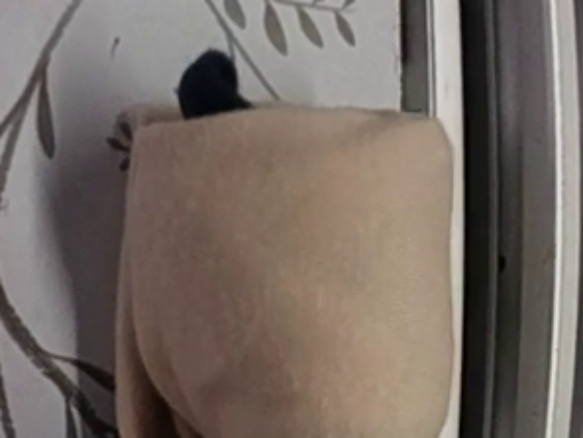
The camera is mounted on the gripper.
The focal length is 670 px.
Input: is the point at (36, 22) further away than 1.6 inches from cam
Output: yes
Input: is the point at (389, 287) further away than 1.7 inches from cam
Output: yes
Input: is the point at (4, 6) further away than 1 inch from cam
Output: yes
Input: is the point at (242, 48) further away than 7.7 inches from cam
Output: no
